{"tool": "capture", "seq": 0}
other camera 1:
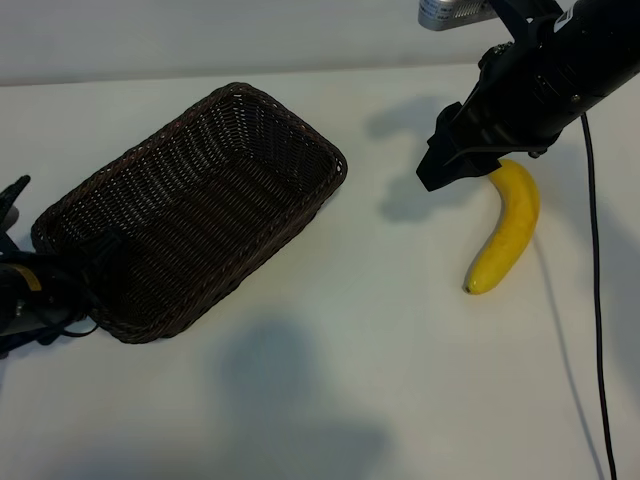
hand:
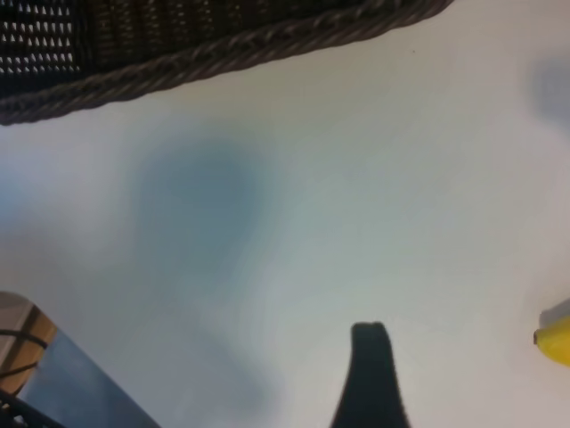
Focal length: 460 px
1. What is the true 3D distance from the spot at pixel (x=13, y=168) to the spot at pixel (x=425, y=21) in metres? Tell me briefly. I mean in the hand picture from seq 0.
Roughly 0.32m.
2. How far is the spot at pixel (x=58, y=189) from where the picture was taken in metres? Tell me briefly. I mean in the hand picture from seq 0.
Around 0.35m.
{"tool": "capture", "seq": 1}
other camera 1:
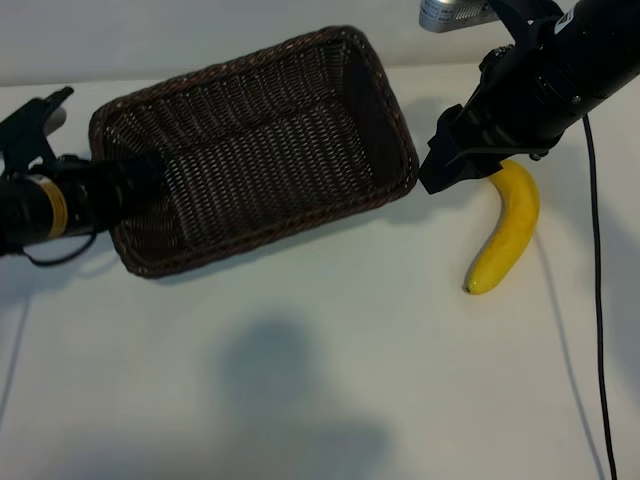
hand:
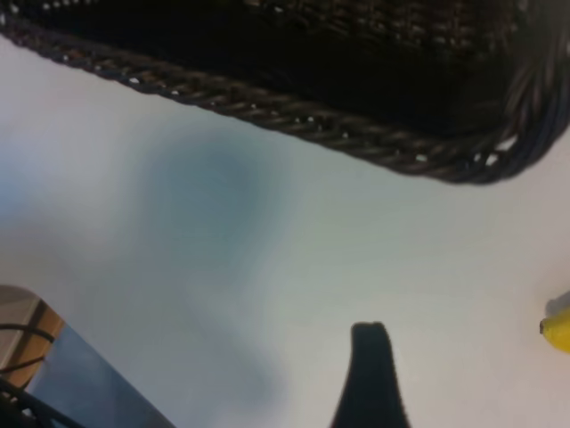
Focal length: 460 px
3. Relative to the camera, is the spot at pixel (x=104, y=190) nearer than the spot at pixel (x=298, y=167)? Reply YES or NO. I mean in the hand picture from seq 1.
NO
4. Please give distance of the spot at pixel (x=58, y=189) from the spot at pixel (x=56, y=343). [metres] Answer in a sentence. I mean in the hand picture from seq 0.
That's roughly 0.21m.
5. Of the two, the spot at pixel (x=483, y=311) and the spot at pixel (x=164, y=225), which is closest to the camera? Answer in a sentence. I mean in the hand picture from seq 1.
The spot at pixel (x=483, y=311) is nearer.
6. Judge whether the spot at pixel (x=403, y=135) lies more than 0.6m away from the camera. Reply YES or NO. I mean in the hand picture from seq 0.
NO
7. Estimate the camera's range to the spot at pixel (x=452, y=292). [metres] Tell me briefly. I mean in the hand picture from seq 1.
Looks like 0.26m.
